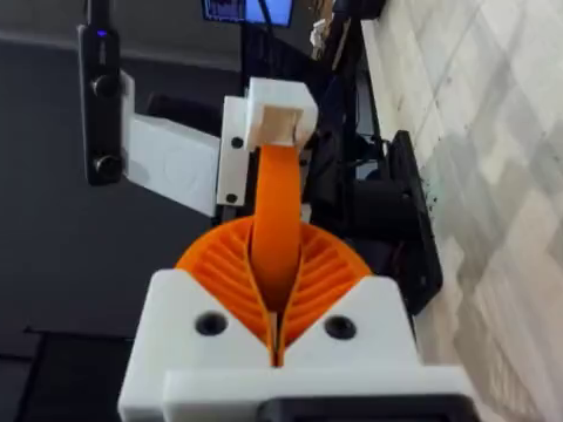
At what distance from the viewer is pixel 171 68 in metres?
3.71

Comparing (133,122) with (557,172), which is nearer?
(557,172)

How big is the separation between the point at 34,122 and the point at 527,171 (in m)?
3.48

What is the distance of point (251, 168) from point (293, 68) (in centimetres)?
61.1

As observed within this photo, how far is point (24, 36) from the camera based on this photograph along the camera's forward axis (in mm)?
3503

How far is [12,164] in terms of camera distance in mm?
2828

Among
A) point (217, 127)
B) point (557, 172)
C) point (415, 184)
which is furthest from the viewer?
point (415, 184)

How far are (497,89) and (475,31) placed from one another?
7.6cm

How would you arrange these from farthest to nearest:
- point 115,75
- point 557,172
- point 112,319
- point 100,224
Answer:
1. point 100,224
2. point 112,319
3. point 115,75
4. point 557,172

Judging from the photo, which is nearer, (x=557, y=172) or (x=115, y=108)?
(x=557, y=172)

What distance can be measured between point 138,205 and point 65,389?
1.40 m

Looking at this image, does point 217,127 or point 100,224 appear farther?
point 100,224

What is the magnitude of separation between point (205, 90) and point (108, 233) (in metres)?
1.57

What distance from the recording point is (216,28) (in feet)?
11.78

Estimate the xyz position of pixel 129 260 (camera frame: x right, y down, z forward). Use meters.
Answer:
(-0.917, 0.301, 2.552)

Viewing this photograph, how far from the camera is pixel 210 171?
309 mm

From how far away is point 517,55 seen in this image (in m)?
0.31

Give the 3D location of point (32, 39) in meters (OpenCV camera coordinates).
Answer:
(-2.113, -1.458, 3.518)

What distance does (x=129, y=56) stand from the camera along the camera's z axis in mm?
3711

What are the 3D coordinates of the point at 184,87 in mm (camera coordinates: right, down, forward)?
(-823, -1051, 3591)

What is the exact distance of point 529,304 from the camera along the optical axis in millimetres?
273

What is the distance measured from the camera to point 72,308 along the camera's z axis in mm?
2325

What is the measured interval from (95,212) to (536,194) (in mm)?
2799
